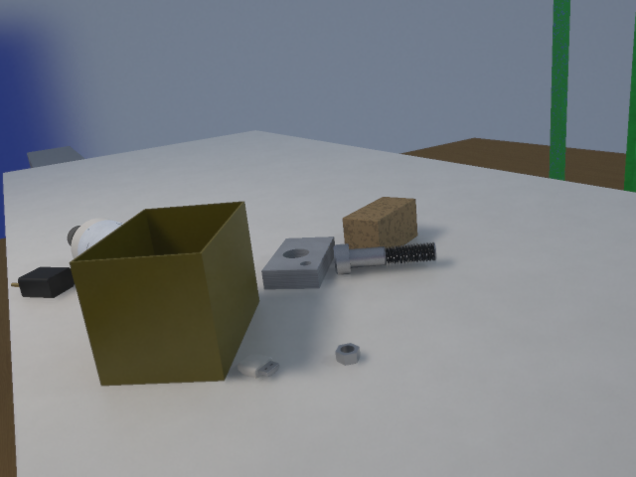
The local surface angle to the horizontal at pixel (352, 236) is 90 degrees.
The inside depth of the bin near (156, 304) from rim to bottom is 0.097 m.
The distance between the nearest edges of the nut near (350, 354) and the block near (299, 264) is 0.130 m.
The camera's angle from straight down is 72 degrees.
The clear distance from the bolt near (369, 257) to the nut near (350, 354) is 0.146 m.
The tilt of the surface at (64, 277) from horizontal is 89 degrees.
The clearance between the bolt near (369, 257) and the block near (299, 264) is 0.008 m.
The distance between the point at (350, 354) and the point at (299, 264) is 0.166 m.
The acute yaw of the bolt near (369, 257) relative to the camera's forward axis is 86 degrees.
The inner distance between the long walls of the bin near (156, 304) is 0.091 m.
